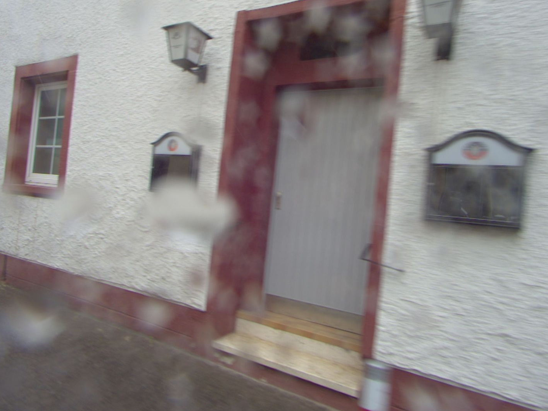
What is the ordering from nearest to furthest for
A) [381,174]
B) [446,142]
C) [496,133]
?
[496,133] → [446,142] → [381,174]

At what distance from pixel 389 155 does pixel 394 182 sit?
0.60ft

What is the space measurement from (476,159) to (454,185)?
185 millimetres

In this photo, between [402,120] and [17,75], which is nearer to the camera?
[402,120]

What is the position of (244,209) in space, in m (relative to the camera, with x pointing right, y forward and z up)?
(-0.26, 3.37, -0.03)

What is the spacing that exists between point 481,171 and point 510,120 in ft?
1.09

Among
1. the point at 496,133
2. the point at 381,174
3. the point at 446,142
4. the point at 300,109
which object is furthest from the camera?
the point at 300,109

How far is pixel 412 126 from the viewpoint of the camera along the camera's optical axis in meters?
2.53

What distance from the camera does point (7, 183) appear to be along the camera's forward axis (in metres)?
4.93

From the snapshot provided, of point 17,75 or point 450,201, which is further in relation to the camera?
point 17,75

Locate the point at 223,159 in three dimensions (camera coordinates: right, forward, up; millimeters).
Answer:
(-427, 3247, 379)

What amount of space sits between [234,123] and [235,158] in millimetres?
272

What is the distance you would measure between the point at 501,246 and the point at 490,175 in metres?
0.40

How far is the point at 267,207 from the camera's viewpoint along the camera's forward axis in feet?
11.6

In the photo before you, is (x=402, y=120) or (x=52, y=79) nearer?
(x=402, y=120)

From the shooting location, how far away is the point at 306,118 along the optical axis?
3.50 m

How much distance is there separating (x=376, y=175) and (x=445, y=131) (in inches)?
32.0

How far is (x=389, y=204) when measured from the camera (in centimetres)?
253

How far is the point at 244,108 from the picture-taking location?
324cm

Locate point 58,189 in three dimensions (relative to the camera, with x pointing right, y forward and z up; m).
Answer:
(-2.48, 4.37, 0.17)

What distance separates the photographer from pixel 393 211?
2.55m

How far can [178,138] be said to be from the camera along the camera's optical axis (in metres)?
3.42

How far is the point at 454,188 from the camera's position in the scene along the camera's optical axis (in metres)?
2.35
